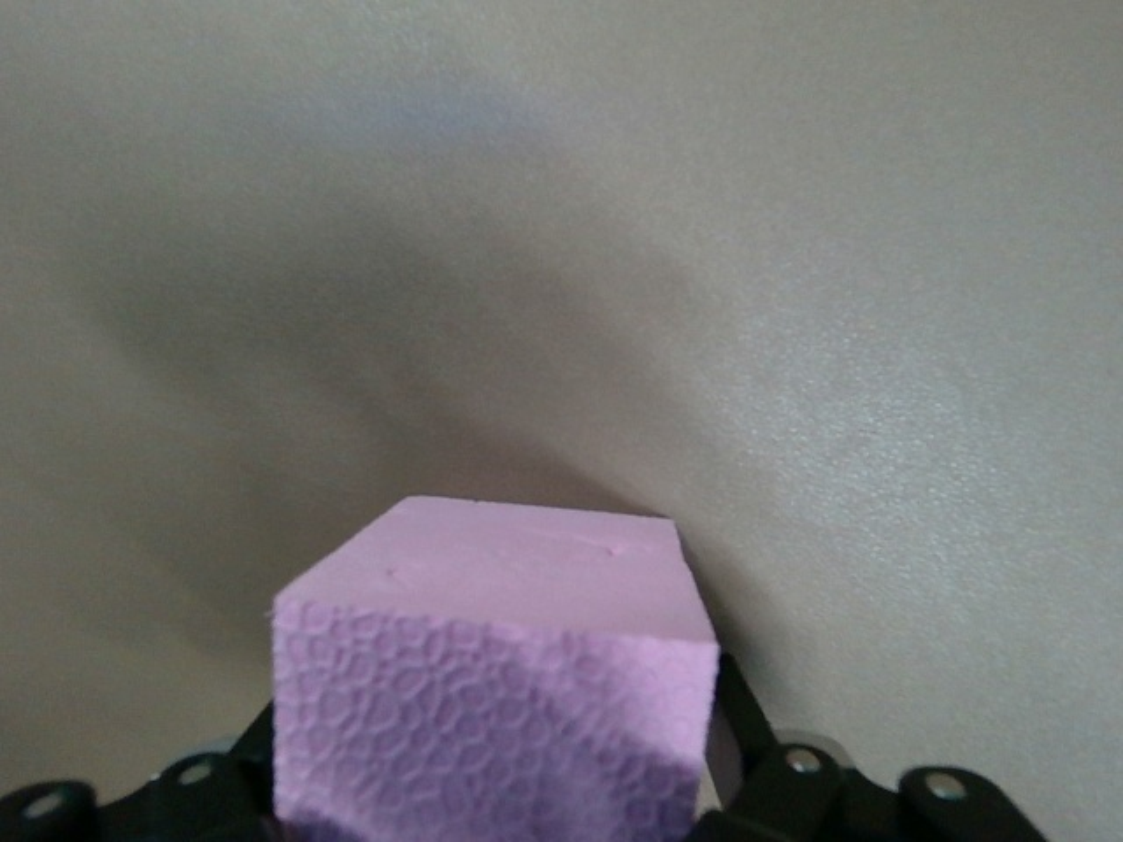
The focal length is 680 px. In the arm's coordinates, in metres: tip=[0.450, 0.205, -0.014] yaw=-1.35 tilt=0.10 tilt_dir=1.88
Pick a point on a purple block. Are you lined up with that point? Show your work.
Purple block: pixel (497, 667)
Spot straight below the gripper: (520, 670)
Error right in the picture ≈ 0.008 m, ignoring height (the point only appears left of the landing spot because of the viewpoint)
Error up in the picture ≈ 0.036 m
Picture right, in the arm's axes = (cos(yaw), sin(yaw)) = (cos(-1.35), sin(-1.35)) = (0.219, -0.976)
Picture up, in the arm's axes = (-sin(yaw), cos(yaw)) = (0.976, 0.219)
Move = error right * picture right + error up * picture up = 0.008 * (0.219, -0.976) + 0.036 * (0.976, 0.219) = (0.037, 0.000) m
New position = tip + move = (0.450, 0.205) + (0.037, 0.000) = (0.487, 0.205) m
Length of the move = sqrt(0.037^2 + 0.000^2) = 0.037 m
Lined up (within 0.02 m)? 0.037 >= 0.02, so no
